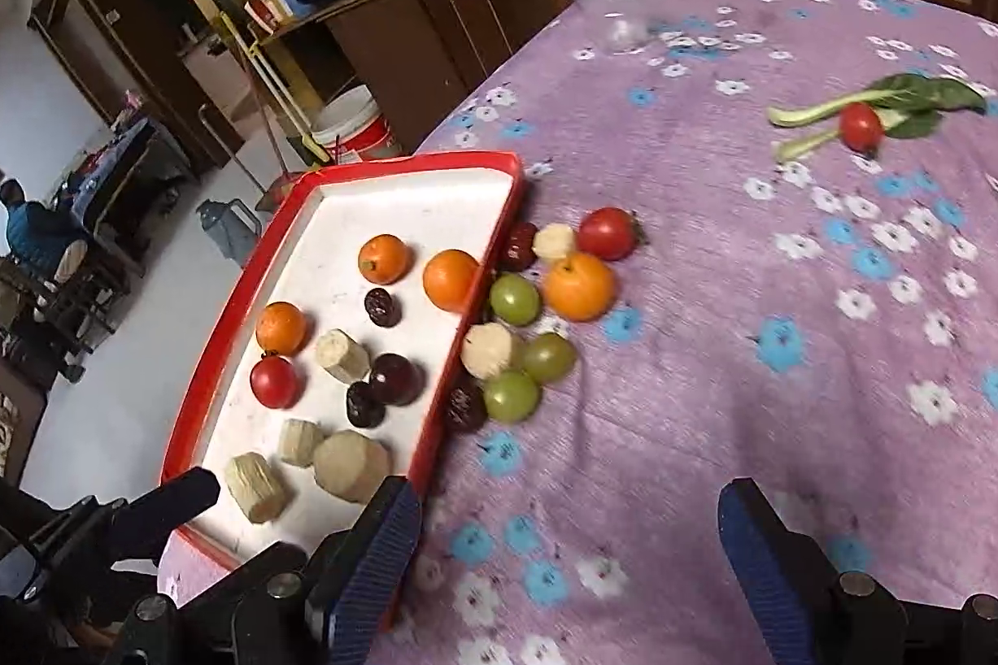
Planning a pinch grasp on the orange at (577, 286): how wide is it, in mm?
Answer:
Roughly 35 mm.
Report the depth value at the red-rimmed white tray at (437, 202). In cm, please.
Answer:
Roughly 34.4 cm.
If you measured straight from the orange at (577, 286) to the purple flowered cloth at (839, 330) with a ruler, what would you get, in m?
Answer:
Roughly 0.135 m.
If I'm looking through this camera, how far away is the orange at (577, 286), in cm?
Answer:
Roughly 25.3 cm.
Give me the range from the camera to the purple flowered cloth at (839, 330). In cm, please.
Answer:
Roughly 22.2 cm.
